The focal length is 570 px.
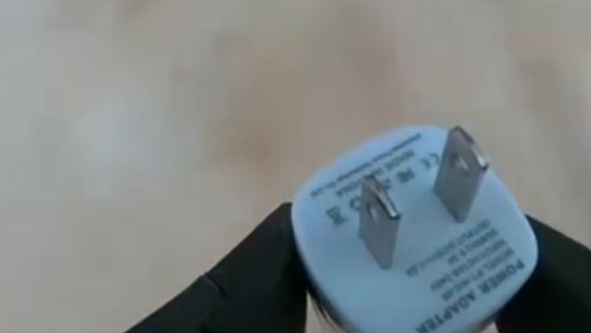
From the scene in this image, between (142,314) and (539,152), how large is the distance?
141 mm

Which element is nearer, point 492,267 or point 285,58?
point 492,267

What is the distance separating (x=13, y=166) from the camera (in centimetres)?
18.3

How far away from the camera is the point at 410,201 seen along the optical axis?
81mm

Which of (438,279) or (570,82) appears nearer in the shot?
(438,279)

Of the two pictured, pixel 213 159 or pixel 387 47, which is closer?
pixel 213 159

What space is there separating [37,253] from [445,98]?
142 millimetres

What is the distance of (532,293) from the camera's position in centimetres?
7.9

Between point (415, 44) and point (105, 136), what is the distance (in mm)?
117

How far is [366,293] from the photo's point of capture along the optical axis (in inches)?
3.01

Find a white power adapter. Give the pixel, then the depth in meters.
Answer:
[415,243], 0.078 meters

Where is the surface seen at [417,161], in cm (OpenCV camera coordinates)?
(1.8, -0.1, 8.4)

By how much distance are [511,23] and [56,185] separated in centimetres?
17.8

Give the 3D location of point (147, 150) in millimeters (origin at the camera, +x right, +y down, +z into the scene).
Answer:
(-48, -5, 188)

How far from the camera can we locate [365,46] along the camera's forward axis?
0.694ft

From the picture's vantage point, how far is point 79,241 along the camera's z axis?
0.570ft

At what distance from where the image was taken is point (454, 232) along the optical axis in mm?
78

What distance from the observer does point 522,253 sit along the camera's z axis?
0.259ft
